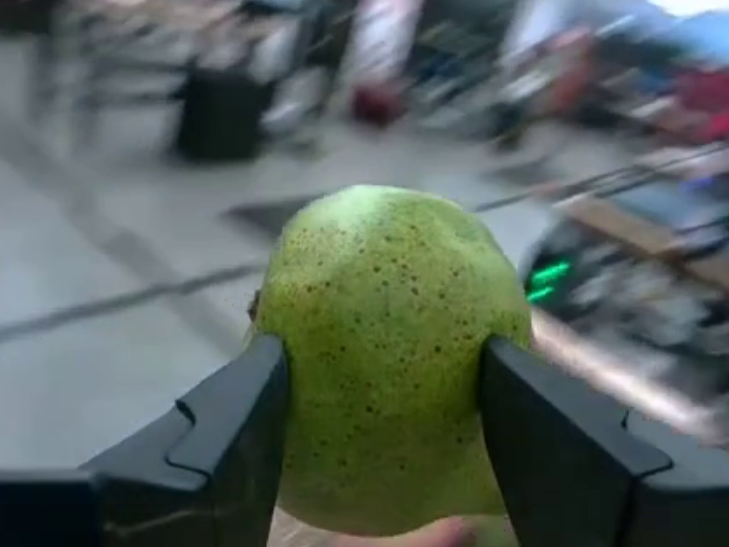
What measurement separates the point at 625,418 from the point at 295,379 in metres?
0.056

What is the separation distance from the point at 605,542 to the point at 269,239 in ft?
8.792

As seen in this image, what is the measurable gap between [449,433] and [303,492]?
30 millimetres

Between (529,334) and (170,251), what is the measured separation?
7.872 ft

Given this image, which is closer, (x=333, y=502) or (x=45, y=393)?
(x=333, y=502)

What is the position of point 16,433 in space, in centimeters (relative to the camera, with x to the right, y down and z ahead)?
(-90.1, 41.5, 140.8)

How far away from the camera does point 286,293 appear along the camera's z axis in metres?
0.110

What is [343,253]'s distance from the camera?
0.356 ft

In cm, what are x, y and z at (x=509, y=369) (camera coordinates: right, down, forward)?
(2.3, 1.5, 8.9)

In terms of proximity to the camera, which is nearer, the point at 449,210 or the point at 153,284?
the point at 449,210

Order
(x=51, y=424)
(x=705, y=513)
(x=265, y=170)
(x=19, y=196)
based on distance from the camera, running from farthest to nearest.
(x=265, y=170)
(x=19, y=196)
(x=51, y=424)
(x=705, y=513)

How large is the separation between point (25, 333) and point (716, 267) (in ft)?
6.583

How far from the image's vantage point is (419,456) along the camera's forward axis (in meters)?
0.104

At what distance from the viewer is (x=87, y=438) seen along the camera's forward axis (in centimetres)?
146.5

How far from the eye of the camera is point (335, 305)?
104mm

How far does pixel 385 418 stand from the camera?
101mm

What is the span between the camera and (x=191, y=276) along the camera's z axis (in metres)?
2.242

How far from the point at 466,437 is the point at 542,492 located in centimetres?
2.8

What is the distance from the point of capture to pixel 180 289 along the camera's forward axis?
2161 mm

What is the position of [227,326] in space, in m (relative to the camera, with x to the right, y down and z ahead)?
(-0.502, 0.193, 2.038)

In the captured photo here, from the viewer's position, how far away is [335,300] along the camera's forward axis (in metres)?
0.104

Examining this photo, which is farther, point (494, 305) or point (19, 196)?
point (19, 196)

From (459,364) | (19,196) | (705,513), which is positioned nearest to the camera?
(705,513)
